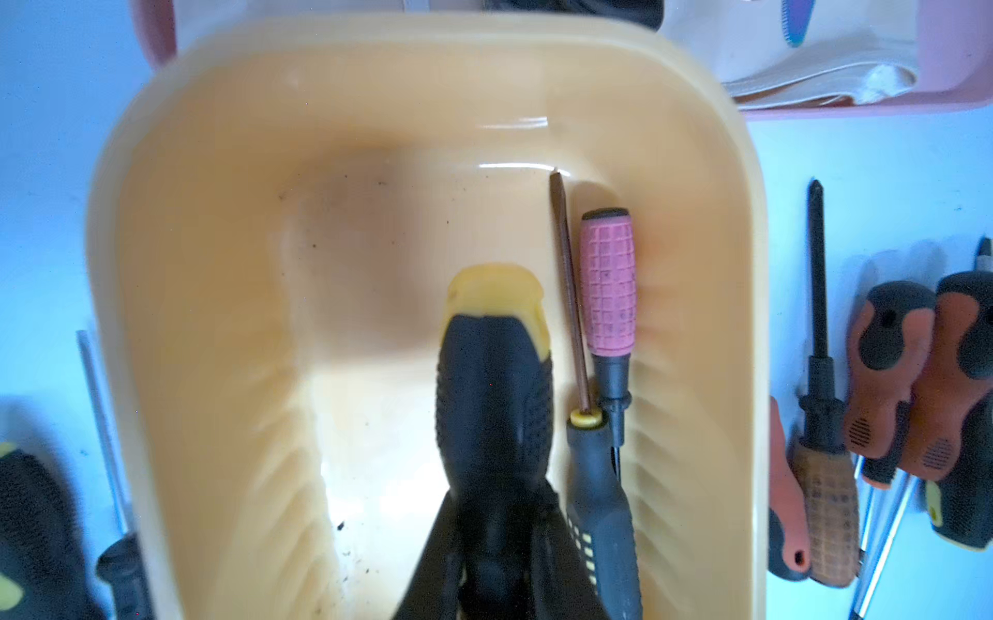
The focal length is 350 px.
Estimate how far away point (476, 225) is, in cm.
14.4
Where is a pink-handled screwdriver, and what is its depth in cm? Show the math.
Pixel: (605, 229)
Edge pixels: (588, 344), (634, 343)
Size in the image = √((634 − 588)² + (344 − 343)²) = 46 px
True size ≈ 1.8 cm
Depth = focal length × true size ÷ size in the image = 350 × 1.8 ÷ 46 = 13.7 cm
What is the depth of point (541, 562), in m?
0.069
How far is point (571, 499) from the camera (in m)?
0.146
